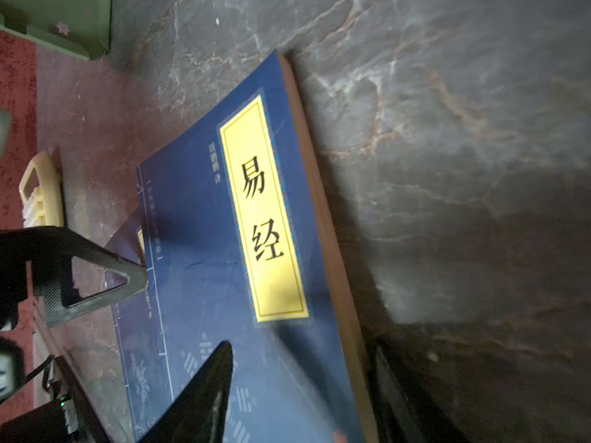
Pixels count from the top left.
Depth estimate for the blue book, please. ~115 mm
Tell me the sideways offset of the yellow label at column 263, row 223 relative to the end effector. Left by 16 mm
What lateral correction lines the TCP up with the blue book? Left by 24 mm
By how much should the gripper move forward to bring its tips level with the yellow label at column 263, row 223? ~34 mm
Before grasping, in my camera's picture, do I need to go up or down to point straight at the yellow label at column 263, row 223? Up
